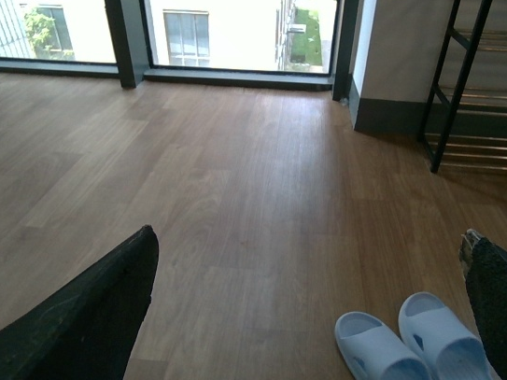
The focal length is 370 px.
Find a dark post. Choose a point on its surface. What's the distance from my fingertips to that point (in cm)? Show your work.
Where the fingertips would meet: at (305, 239), depth ≈ 10.2 cm
Dark post: at (114, 7), depth ≈ 145.7 cm
Ahead = object depth - fingertip depth = 145.7 - 10.2 = 135.5 cm
Right of the fingertips ≈ -63.2 cm
Down from the fingertips ≈ -62.6 cm
Distance = √(ahead² + right² + down²) = √(135.5² + (-63.2)² + (-62.6)²) = 162.1 cm
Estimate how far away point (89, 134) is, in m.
1.20
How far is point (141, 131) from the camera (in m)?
1.22
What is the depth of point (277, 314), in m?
0.64
